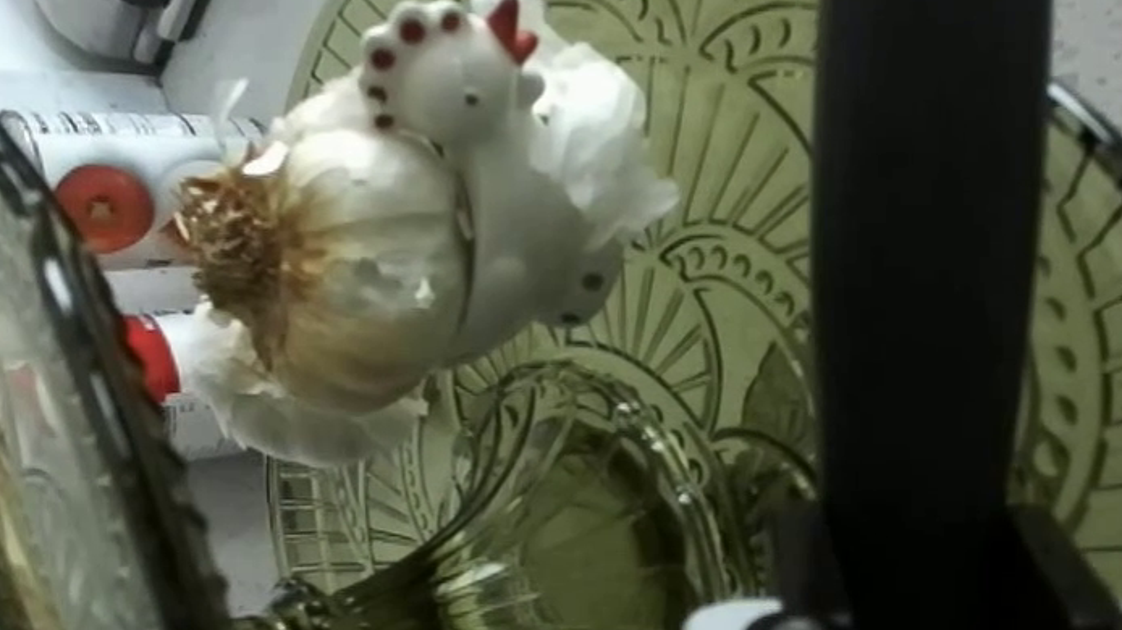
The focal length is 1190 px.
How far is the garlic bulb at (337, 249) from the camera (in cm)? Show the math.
Real span ≈ 4.7 cm
Edges: (266, 143), (423, 377)
Span in pixels = √((423 - 266)² + (377 - 143)²) = 282 px
Distance from the camera = focal length × real span / span in pixels = 1190 × 4.7 / 282 = 19.8 cm
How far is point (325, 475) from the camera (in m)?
0.364
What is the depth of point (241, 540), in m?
0.630
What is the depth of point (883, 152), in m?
0.134
